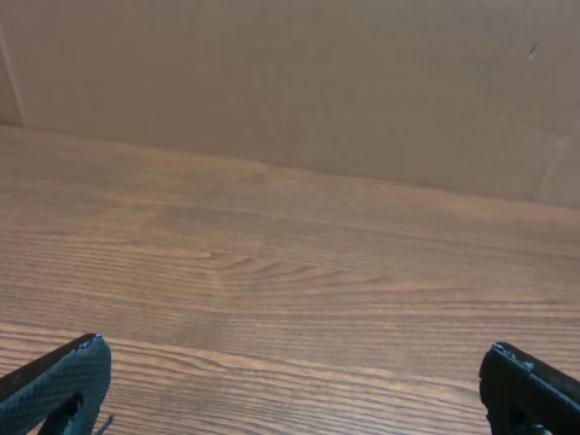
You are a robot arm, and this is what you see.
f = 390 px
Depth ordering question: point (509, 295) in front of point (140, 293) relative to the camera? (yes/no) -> no
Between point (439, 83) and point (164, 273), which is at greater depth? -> point (439, 83)
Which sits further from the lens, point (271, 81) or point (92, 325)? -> point (271, 81)
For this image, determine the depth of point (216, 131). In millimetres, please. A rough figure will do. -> approx. 595 mm
